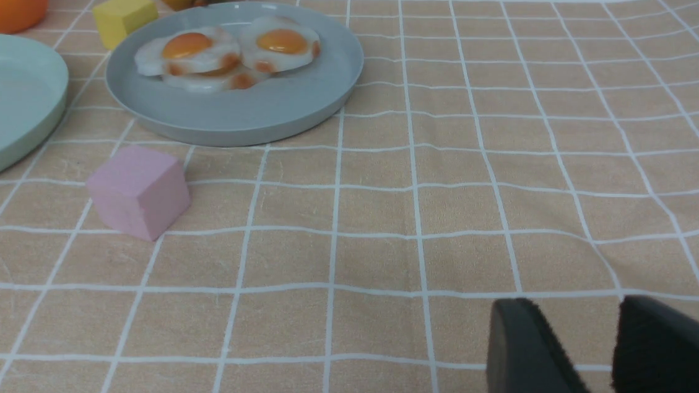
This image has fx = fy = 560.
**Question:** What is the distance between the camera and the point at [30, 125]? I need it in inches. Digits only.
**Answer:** 15.1

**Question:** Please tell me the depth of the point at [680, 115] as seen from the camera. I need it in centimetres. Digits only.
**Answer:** 40.0

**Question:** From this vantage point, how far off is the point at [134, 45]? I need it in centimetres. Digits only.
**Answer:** 44.1

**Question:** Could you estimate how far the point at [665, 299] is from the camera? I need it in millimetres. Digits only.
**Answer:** 282

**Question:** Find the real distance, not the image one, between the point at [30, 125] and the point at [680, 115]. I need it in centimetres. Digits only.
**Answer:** 45.0

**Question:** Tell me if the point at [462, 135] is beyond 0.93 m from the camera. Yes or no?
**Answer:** No

